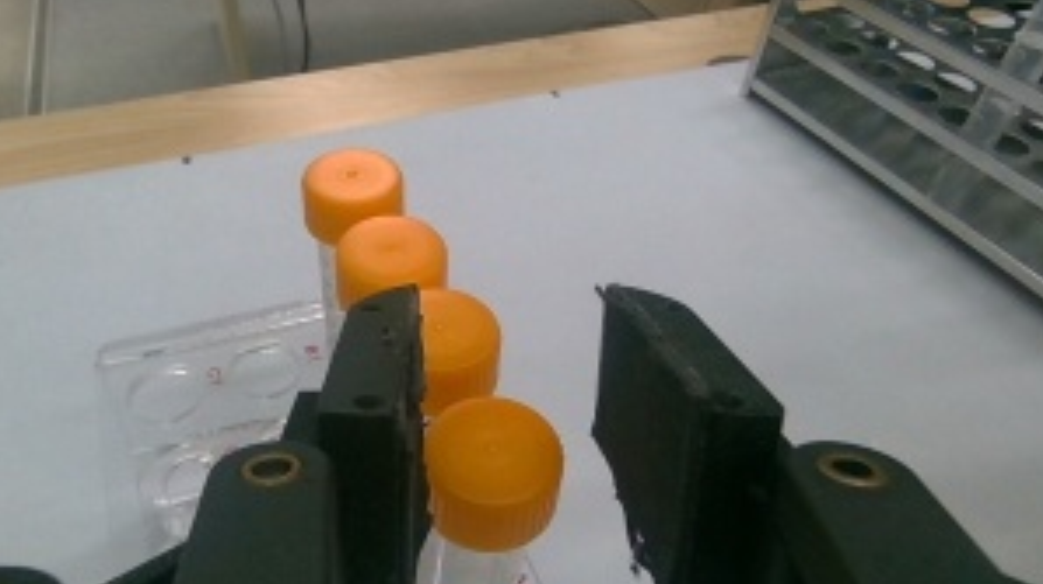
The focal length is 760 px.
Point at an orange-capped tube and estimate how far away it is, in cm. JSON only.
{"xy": [390, 246], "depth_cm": 13.9}
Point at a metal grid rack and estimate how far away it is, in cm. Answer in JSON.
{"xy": [894, 15], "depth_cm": 33.1}
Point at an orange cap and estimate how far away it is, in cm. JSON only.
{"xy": [491, 449], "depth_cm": 10.9}
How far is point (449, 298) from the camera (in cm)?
13.0
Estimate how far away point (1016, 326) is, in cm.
30.2
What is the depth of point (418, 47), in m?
1.931
